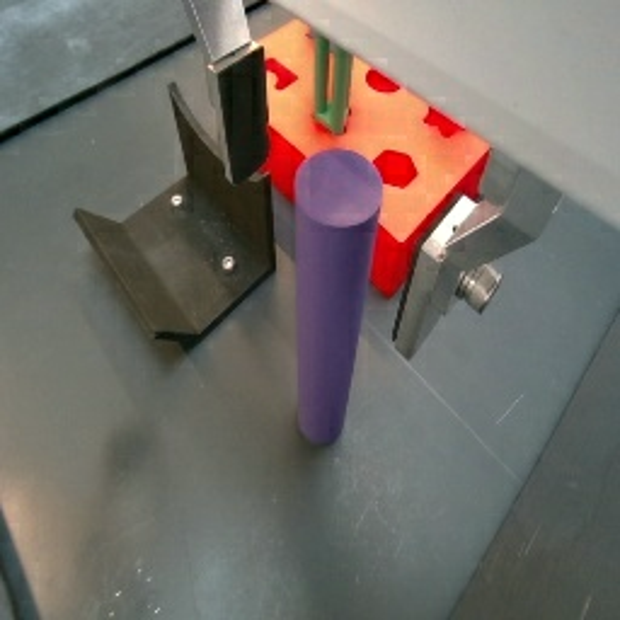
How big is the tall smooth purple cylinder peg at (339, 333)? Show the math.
True size: about 14.1 cm
Edge pixels: (339, 151), (339, 432)
Apparent size = 432 - 151 = 281 px
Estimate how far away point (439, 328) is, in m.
0.288
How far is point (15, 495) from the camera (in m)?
0.233
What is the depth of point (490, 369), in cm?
27.3
